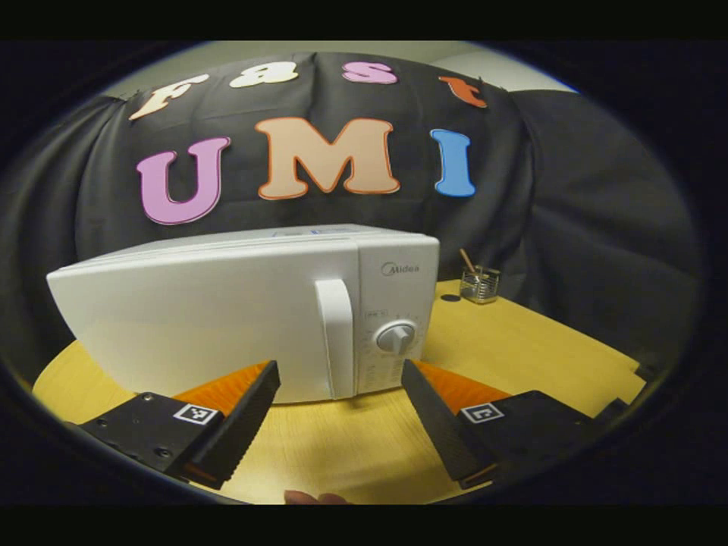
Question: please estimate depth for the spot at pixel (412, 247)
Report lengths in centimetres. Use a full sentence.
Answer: The spot at pixel (412, 247) appears at a camera distance of 20.8 centimetres.

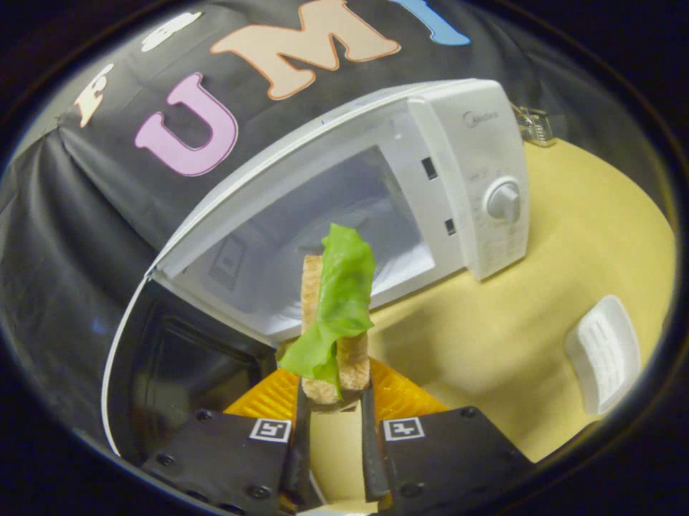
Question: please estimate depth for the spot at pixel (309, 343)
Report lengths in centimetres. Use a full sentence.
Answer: The spot at pixel (309, 343) appears at a camera distance of 9.8 centimetres.

